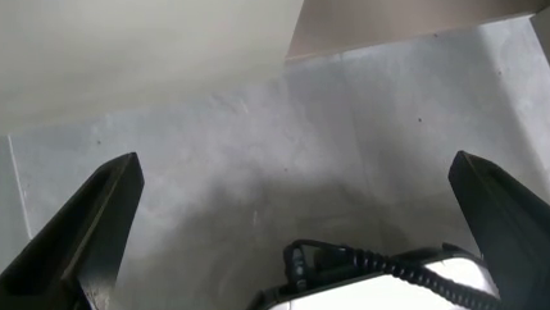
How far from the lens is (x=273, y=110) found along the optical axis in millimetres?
716

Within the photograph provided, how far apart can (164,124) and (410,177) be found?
16.93 inches

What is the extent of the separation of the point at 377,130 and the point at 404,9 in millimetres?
204

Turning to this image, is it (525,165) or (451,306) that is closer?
(451,306)

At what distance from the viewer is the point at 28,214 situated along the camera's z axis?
66.5 centimetres

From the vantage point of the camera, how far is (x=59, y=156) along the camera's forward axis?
0.68 m

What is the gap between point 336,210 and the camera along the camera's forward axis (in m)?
0.71

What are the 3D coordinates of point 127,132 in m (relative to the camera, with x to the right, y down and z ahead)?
(-0.244, -0.036, 0.691)

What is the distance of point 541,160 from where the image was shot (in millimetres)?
748

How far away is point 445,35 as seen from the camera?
29.69 inches

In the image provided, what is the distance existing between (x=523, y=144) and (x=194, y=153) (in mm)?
580

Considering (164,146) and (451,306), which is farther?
(164,146)

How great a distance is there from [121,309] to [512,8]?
2.502 ft

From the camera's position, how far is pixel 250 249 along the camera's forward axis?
2.281 ft

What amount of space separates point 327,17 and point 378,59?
182mm

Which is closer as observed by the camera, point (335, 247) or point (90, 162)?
point (335, 247)

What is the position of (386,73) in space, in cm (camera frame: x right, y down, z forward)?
(19.3, -14.0, 73.8)

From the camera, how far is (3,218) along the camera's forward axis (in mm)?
606

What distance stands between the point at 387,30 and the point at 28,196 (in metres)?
0.61

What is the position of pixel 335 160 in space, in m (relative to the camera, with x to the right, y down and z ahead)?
(0.103, 0.011, 0.718)

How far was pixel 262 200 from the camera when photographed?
0.70 metres
